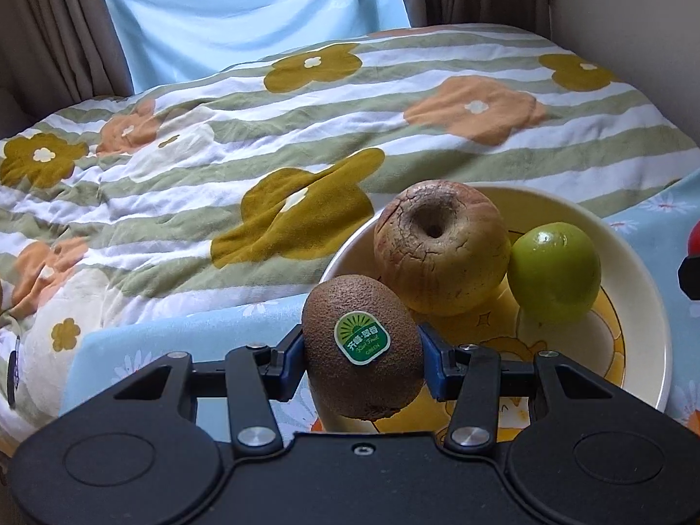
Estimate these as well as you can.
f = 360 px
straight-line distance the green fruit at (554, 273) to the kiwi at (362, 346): 10 centimeters
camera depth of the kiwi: 12 centimeters
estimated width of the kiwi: 4 centimeters
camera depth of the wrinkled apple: 16 centimeters
